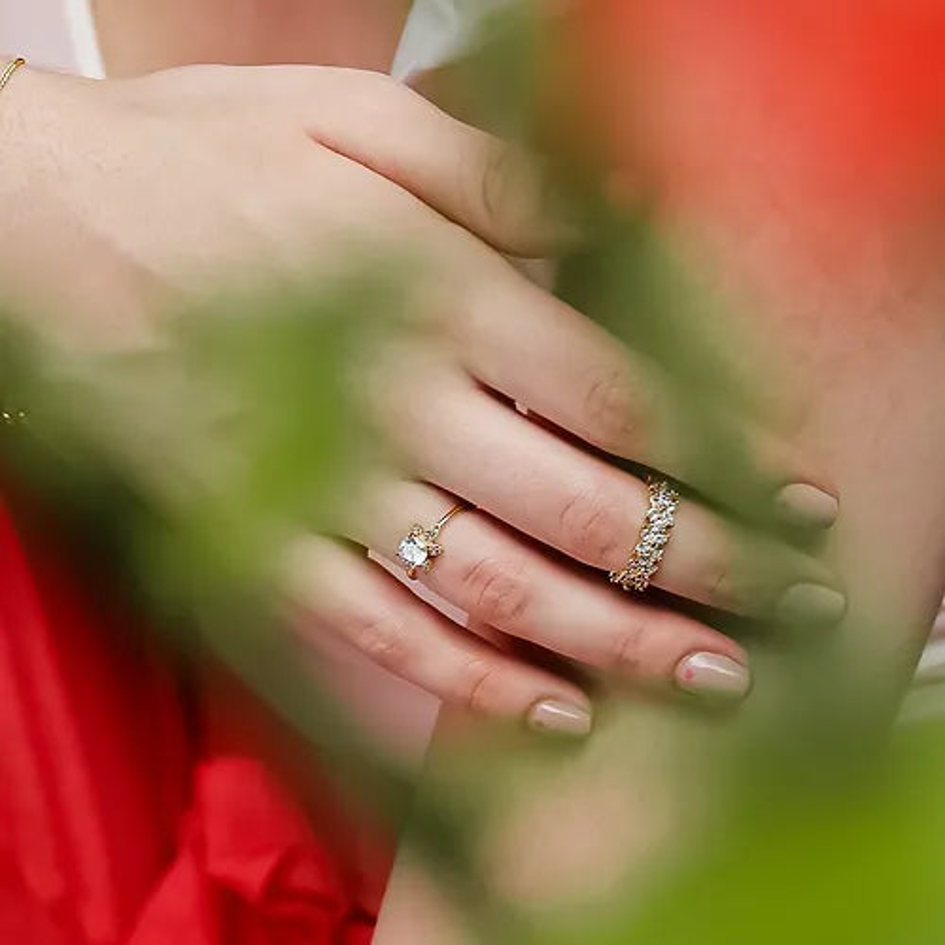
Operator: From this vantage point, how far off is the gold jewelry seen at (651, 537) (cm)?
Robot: 38.8 centimetres.
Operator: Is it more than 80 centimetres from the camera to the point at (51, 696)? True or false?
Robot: False.
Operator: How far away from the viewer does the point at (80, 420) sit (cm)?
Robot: 32.0 centimetres.
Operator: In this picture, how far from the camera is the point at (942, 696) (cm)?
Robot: 25.7 centimetres.
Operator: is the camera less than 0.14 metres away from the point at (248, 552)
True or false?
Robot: False.
